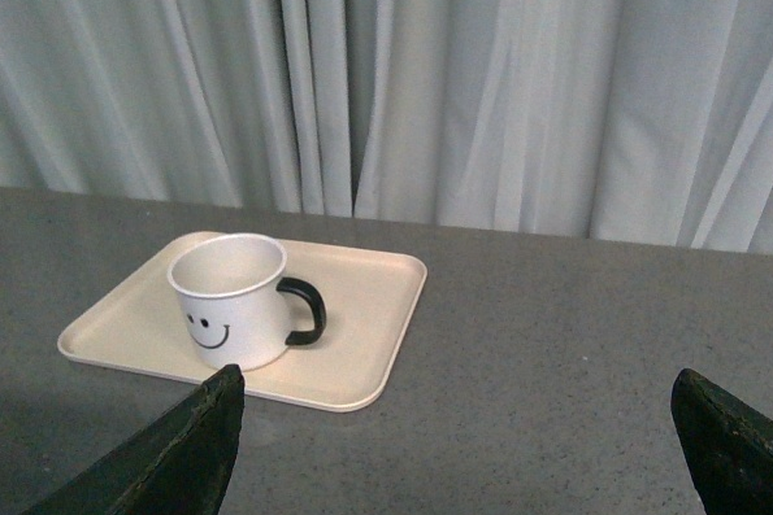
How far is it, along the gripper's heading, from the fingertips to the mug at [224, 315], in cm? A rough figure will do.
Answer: 25
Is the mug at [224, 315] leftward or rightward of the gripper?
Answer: left
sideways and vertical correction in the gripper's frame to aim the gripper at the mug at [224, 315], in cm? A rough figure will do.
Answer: 16 to the left, then 16 down
